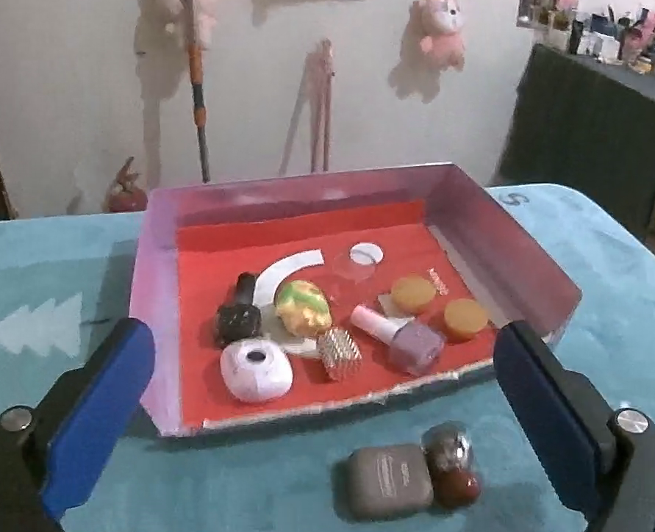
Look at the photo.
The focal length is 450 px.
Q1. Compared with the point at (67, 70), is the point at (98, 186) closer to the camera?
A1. no

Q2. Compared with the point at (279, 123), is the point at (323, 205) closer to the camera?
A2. yes

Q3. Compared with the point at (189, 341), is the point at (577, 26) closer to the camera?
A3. no

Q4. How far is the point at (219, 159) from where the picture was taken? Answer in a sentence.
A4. It's roughly 136 cm from the lens.

